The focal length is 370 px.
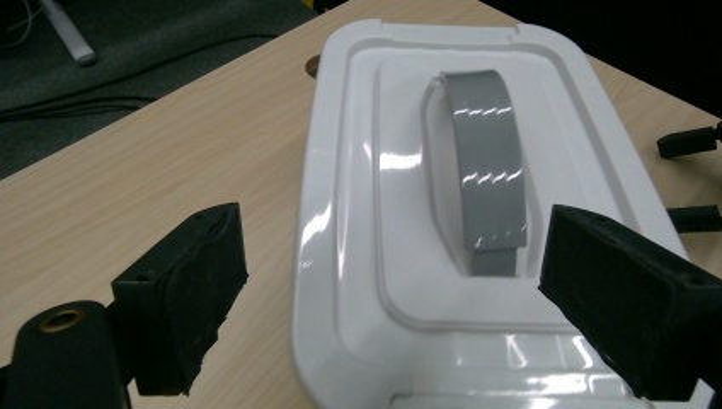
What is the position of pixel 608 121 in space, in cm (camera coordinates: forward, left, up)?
(20.7, -13.9, 4.7)

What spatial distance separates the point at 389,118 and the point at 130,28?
5.771 feet

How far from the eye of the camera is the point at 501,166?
15.7 cm

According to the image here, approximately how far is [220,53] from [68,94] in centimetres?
54.1

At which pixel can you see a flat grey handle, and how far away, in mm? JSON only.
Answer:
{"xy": [489, 162], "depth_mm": 158}

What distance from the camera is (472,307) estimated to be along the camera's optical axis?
0.153 meters

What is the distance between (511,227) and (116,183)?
33.8cm

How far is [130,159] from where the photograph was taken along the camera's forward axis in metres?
0.349

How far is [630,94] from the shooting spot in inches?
16.26

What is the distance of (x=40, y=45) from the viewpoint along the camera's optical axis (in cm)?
143.0

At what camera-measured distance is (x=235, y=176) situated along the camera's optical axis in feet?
1.117

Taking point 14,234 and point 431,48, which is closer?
point 431,48

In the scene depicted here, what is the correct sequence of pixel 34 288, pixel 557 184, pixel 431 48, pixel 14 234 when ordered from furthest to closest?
1. pixel 14 234
2. pixel 34 288
3. pixel 431 48
4. pixel 557 184

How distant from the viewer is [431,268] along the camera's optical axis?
0.531ft

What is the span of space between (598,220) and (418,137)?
128 mm

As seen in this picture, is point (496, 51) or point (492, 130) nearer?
point (492, 130)

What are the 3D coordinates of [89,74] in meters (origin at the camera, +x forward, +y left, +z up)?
(1.349, 1.001, 0.481)

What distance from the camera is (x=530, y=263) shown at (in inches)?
6.55
